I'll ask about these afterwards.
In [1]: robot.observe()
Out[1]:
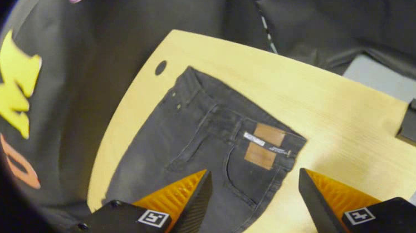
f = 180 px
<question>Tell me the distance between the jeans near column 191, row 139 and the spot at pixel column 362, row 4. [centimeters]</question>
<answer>about 87.9 cm</answer>
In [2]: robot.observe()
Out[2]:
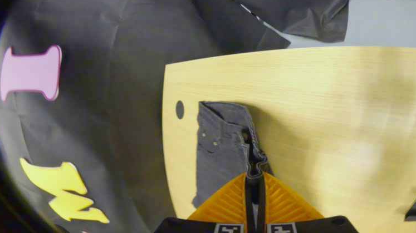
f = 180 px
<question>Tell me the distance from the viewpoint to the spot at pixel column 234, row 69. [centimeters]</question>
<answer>about 31.0 cm</answer>
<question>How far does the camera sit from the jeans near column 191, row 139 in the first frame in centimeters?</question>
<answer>about 29.1 cm</answer>
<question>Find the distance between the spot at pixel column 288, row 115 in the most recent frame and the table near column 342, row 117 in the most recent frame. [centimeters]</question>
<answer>about 7.7 cm</answer>
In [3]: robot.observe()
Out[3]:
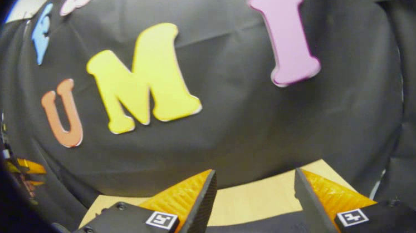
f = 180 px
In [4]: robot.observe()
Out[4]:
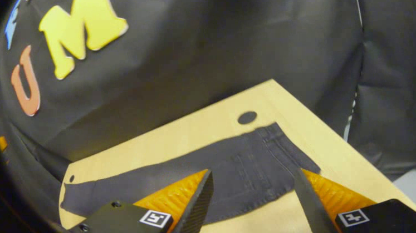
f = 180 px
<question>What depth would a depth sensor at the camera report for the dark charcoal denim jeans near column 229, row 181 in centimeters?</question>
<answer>about 30.1 cm</answer>
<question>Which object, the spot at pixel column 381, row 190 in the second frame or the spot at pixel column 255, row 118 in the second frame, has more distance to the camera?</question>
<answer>the spot at pixel column 255, row 118 in the second frame</answer>
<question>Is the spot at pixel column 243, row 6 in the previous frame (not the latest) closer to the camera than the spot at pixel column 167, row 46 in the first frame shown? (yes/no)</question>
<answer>yes</answer>
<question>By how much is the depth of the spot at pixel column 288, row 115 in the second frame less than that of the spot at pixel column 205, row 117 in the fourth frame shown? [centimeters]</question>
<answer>31.5 cm</answer>
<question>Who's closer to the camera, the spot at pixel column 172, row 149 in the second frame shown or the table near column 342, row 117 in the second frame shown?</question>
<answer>the table near column 342, row 117 in the second frame shown</answer>
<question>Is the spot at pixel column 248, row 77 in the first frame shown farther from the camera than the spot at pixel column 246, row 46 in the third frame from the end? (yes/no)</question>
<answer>no</answer>
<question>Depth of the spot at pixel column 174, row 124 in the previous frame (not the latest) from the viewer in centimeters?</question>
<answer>about 53.6 cm</answer>
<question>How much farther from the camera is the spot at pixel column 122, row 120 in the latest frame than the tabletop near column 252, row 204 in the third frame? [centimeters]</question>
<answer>8.4 cm</answer>
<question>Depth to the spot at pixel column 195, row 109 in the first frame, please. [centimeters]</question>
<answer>about 30.9 cm</answer>
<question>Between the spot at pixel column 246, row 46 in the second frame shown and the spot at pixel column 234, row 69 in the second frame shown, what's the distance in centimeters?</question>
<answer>about 60.5 cm</answer>
